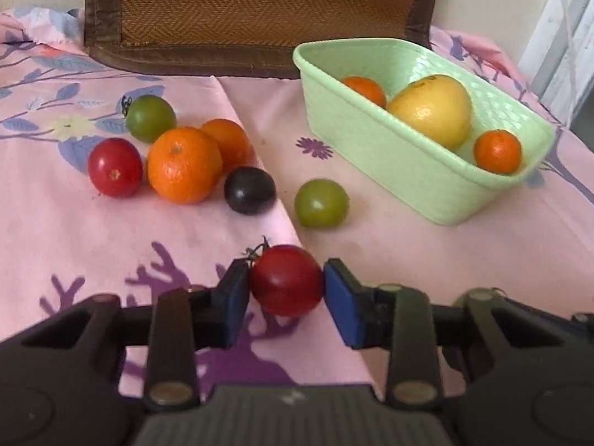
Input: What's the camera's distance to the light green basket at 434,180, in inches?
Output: 9 in
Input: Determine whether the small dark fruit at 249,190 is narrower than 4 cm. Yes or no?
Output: Yes
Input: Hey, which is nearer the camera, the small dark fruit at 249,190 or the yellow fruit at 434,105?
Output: The small dark fruit
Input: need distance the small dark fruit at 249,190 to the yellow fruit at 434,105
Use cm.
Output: 13 cm
